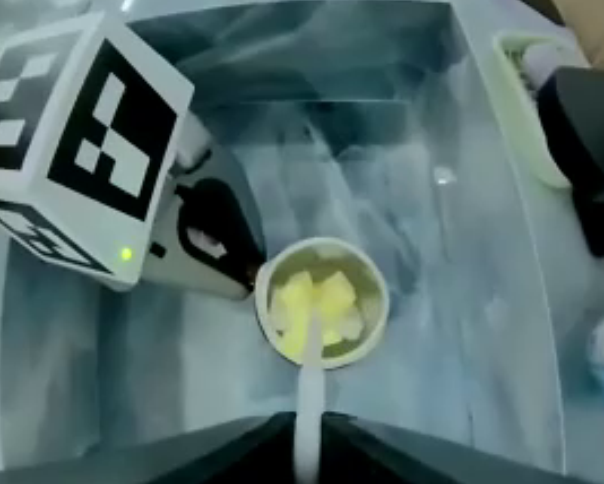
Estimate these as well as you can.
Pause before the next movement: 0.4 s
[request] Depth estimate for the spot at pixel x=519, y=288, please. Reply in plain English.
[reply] The spot at pixel x=519, y=288 lies at roughly 20.0 cm from the camera.
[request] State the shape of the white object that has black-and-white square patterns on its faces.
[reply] Roughly a cube
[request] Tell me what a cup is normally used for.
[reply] A cup is normally used for holding drinks or small portions of food.
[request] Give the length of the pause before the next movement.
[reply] 0.4 s
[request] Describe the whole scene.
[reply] A pale, round cup holding yellow chunks sits in a bluish-grey basin or tray, with a long whitish utensil reaching into it from the bottom of the view. To the left is a white cube with black-and-white markers and a small green light, next to a grey and black device. A pale green container and a dark object are partly visible at the right.
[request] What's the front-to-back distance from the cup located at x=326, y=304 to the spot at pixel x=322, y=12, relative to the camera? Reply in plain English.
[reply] The extra depth of the spot at pixel x=322, y=12 over the cup located at x=326, y=304 is 4.4 cm.
